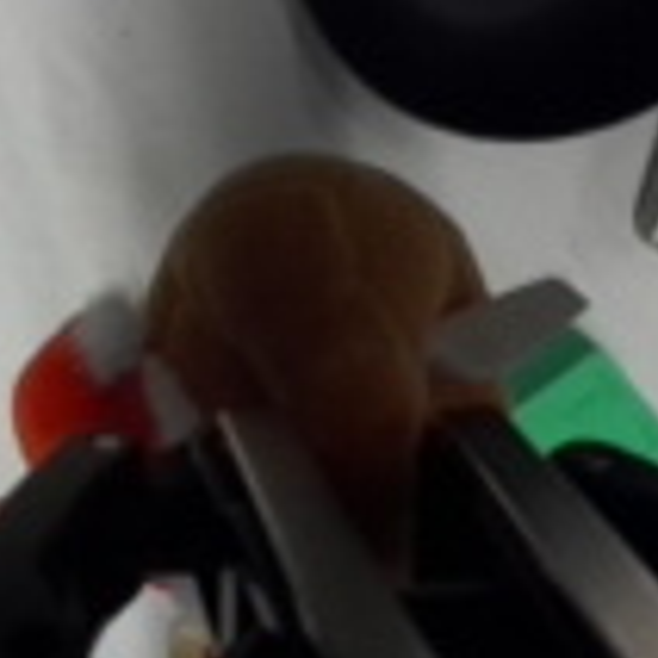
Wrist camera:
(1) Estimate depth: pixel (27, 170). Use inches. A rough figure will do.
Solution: Around 13 in
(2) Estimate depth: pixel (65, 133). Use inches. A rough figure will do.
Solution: Around 12 in
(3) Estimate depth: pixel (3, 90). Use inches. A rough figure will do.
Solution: Around 12 in
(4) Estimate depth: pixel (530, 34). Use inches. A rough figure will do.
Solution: Around 13 in
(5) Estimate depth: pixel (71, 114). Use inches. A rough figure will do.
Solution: Around 12 in
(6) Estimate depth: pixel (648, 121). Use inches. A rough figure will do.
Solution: Around 14 in
